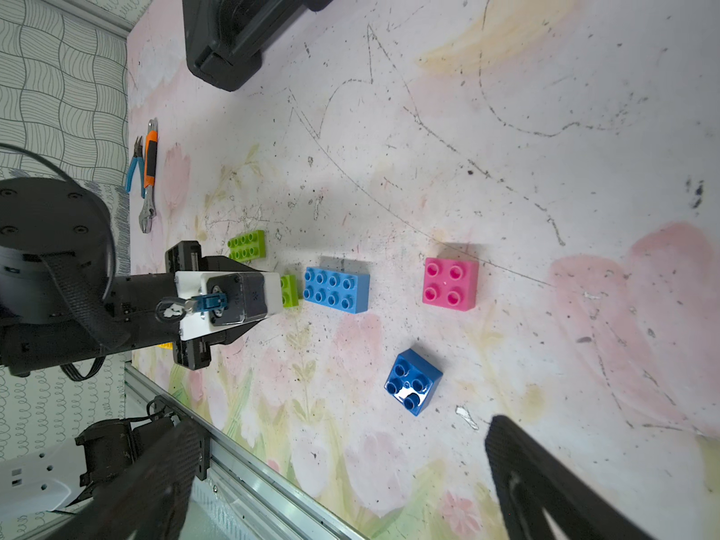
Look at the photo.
lateral gap to the pink square brick seen at (x=448, y=276): 7.3 centimeters to the right
axial distance tip to the pink square brick seen at (x=448, y=276): 11.8 centimeters
